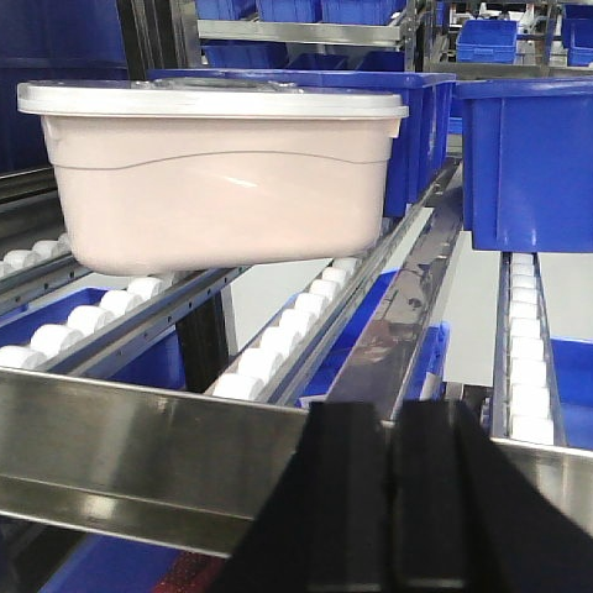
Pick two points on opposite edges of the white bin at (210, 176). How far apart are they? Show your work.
True span ≈ 27.0 cm
Edges: (58, 180), (386, 172)
Span in pixels = √((386 − 58)² + (180 − 172)²) = 328 px
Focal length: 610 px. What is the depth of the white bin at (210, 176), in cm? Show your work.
Distance = focal length × true span / span in pixels = 610 × 27.0 / 328 = 50.2 cm
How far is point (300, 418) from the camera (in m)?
0.291
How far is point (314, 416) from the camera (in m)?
0.106
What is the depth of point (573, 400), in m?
1.395
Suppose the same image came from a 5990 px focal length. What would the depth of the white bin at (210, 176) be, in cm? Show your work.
Distance = focal length × true span / span in pixels = 5990 × 27.0 / 328 = 493.1 cm
